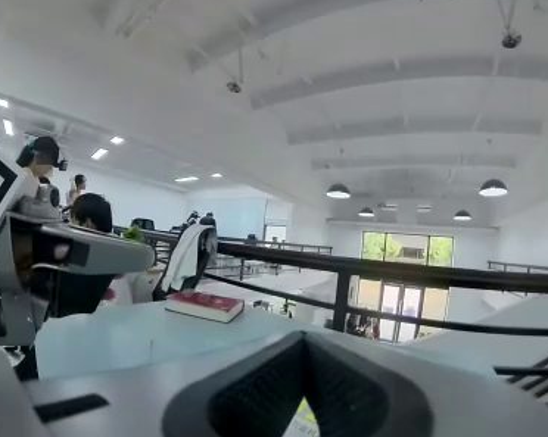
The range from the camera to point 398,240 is 18.3 ft.
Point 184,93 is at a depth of 11.6 ft.
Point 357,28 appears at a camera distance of 7.6 ft.
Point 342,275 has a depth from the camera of 3.2 ft.
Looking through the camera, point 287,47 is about 9.5 ft away.
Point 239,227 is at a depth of 20.1 ft.
